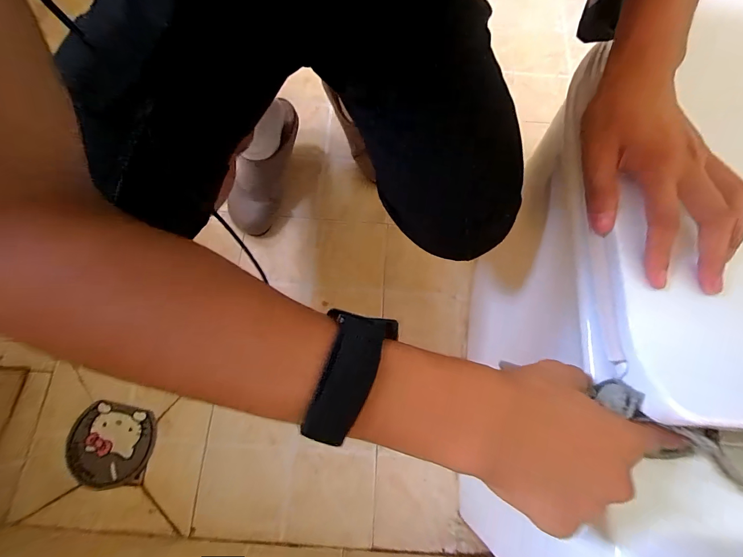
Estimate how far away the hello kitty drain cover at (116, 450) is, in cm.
63.7
